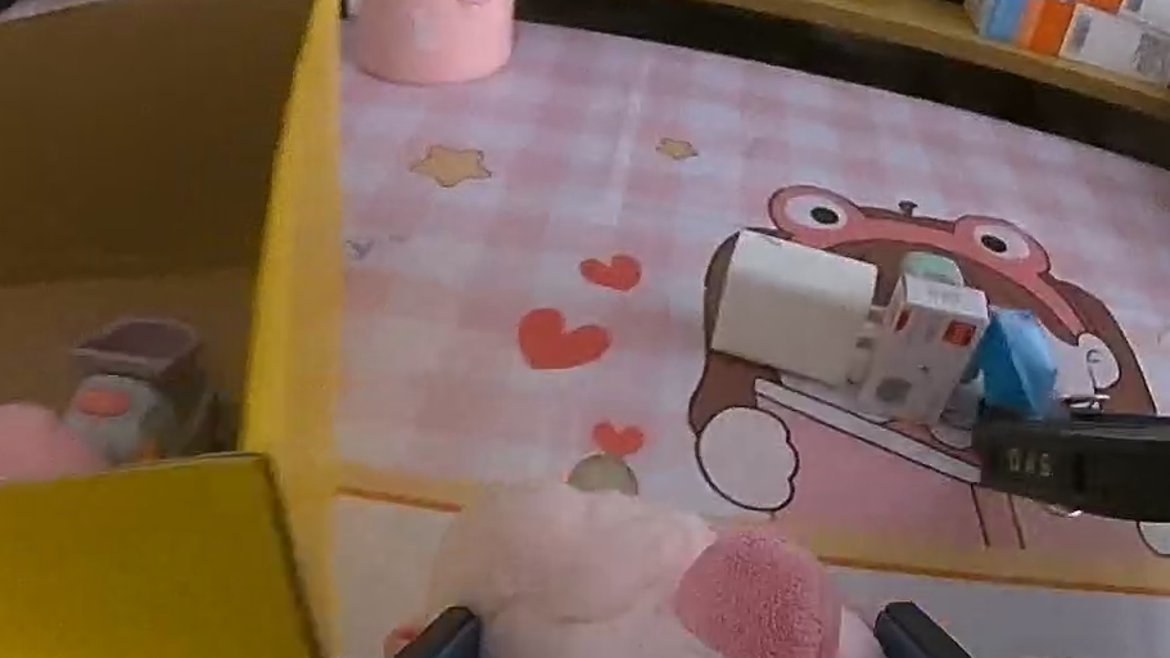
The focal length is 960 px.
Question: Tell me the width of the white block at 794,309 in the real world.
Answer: Looks like 0.050 m.

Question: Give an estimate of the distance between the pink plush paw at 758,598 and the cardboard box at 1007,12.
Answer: Roughly 0.542 m.

